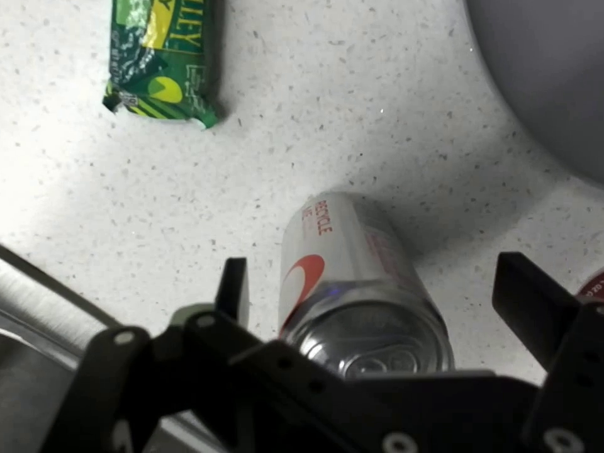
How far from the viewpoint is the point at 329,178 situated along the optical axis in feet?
0.757

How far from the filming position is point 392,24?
8.11 inches

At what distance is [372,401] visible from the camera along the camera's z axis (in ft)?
0.258

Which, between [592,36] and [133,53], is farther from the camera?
[592,36]

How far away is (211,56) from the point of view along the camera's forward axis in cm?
20.2

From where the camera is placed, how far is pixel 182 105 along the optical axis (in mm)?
199

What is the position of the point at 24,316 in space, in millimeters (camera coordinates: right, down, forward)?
(-156, 50, 252)

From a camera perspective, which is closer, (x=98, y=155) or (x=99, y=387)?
(x=99, y=387)

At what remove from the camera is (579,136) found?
0.219 meters

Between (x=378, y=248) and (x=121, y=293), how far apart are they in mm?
153

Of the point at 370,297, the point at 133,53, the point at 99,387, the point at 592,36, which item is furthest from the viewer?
the point at 592,36

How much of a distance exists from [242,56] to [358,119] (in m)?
0.062

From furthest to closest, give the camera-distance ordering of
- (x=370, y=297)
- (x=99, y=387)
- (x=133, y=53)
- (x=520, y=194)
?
(x=520, y=194)
(x=133, y=53)
(x=370, y=297)
(x=99, y=387)

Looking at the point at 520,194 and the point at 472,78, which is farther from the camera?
the point at 520,194

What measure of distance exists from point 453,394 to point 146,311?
7.95 inches

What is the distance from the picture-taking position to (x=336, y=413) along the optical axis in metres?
0.076

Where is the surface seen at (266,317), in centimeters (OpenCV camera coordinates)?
(-2.0, 5.1, 25.9)

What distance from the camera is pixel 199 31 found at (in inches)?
7.17

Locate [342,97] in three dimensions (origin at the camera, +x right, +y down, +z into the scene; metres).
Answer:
(0.019, -0.061, 0.217)

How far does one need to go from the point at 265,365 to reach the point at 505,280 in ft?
0.316

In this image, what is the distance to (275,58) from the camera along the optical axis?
209mm

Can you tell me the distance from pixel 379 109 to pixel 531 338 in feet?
0.407

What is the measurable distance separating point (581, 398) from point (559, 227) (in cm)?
18.9
